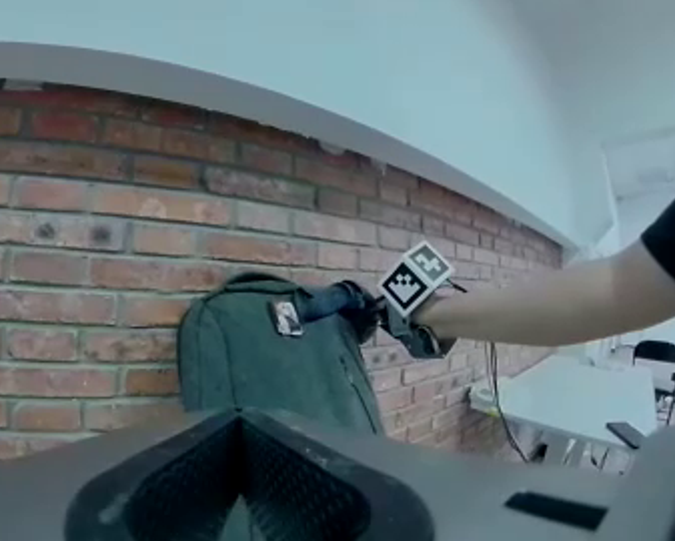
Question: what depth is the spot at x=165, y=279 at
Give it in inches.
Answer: 16.6 inches

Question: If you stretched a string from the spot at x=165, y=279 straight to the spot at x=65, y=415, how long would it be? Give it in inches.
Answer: 10.8 inches

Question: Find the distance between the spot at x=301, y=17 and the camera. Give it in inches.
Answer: 16.7 inches

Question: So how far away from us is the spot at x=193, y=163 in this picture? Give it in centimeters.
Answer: 45.4 centimeters

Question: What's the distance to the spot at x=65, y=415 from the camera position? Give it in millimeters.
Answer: 304 millimeters

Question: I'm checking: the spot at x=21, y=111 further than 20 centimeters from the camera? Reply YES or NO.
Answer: YES

